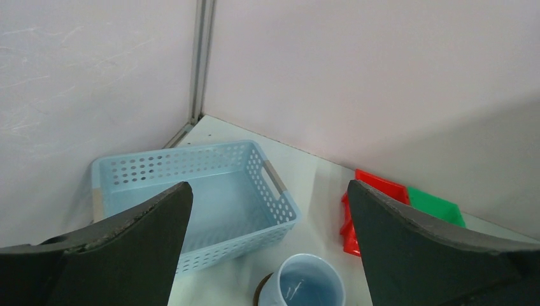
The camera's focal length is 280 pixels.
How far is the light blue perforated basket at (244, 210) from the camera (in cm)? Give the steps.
Actual size ≈ 22.3 cm
Edge pixels: (187, 146), (204, 267)
Apparent size = √((204 - 187)² + (267 - 146)²) = 122 px
Distance = focal length · actual size / apparent size = 280 · 22.3 / 122 = 51.2 cm
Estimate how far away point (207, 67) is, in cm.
68.2
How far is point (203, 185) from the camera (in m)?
0.57
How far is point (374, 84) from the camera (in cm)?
60.3
